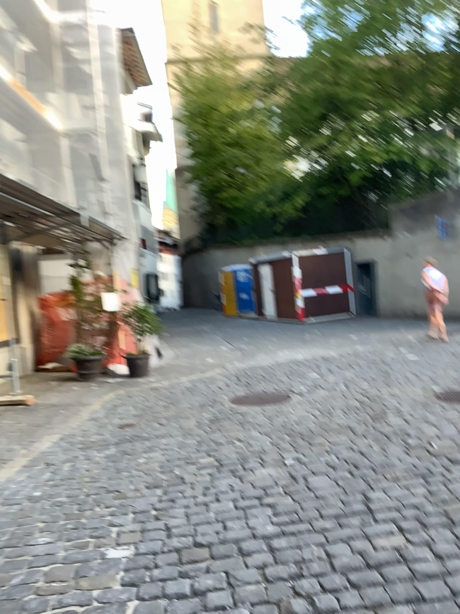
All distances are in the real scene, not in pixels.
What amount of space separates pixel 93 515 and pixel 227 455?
116 cm

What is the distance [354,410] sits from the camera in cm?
482

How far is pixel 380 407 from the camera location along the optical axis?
15.8ft

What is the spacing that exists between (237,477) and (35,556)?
4.40 feet

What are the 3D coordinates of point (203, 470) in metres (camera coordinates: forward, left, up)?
(3.66, 0.18, -1.21)

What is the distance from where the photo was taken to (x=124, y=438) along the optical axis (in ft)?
15.0

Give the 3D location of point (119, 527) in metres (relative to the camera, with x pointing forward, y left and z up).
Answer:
(2.90, 0.62, -1.28)

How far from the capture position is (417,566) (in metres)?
2.27

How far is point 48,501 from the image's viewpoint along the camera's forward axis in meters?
3.37

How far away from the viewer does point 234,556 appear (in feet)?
8.21

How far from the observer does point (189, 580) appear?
92.1 inches

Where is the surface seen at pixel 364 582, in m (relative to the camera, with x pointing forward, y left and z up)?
(2.19, -0.58, -1.20)

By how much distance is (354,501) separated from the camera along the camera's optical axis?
296 centimetres

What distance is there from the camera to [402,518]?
270 centimetres
